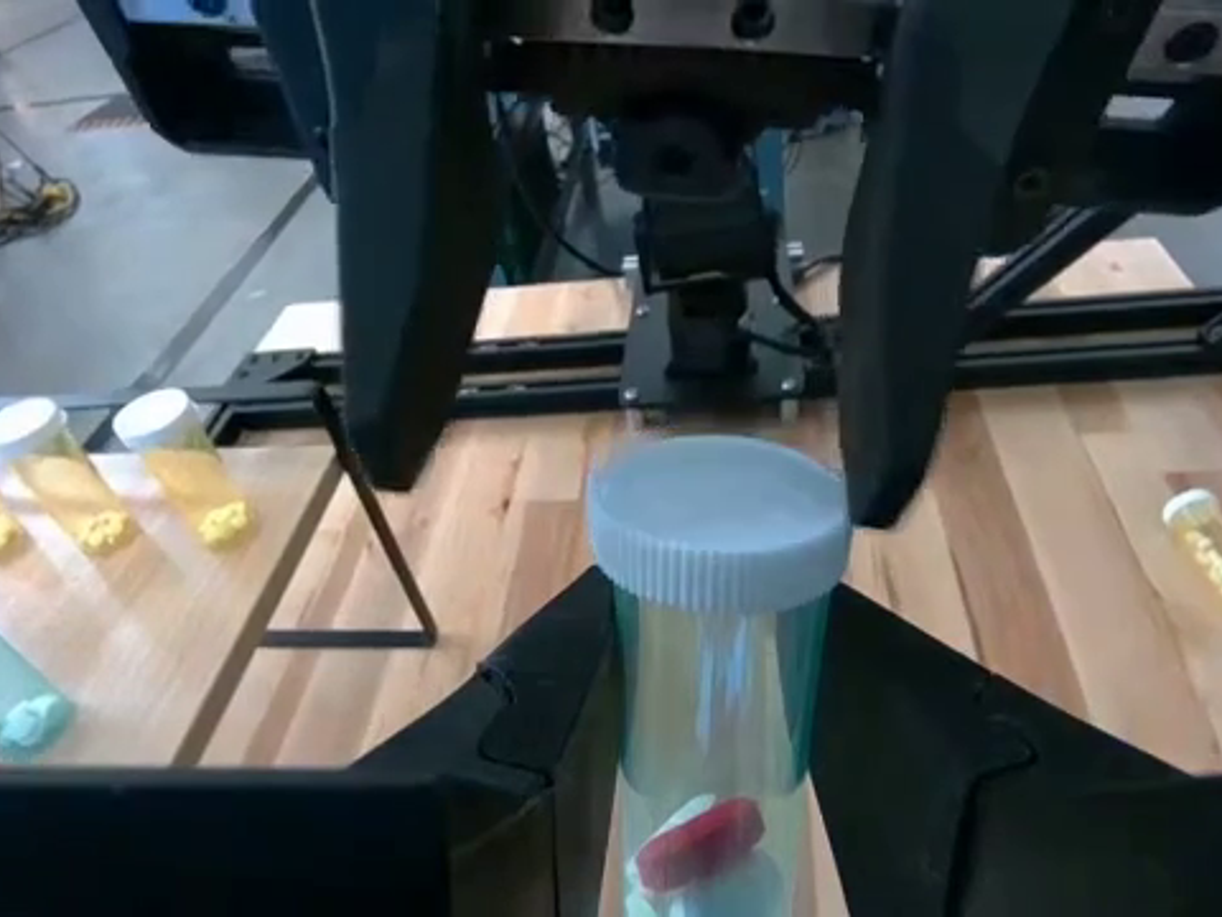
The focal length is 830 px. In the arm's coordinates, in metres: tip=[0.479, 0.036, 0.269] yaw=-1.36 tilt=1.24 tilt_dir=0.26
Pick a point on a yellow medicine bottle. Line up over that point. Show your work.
Yellow medicine bottle: pixel (24, 434)
Going straight down, the gripper lands at: (720, 608)
Error right in the picture ≈ -0.246 m
Error up in the picture ≈ 0.164 m
Picture right, in the arm's axes = (cos(yaw), sin(yaw)) = (cos(-1.36), sin(-1.36)) = (0.209, -0.978)
Picture up, in the arm's axes = (-sin(yaw), cos(yaw)) = (0.978, 0.209)
Move = error right * picture right + error up * picture up = -0.246 * (0.209, -0.978) + 0.164 * (0.978, 0.209) = (0.109, 0.275) m
New position = tip + move = (0.479, 0.036) + (0.109, 0.275) = (0.588, 0.311) m
Length of the move = sqrt(0.109^2 + 0.275^2) = 0.296 m
Lined up before the move (within 0.02 m)? 0.296 >= 0.02, so no
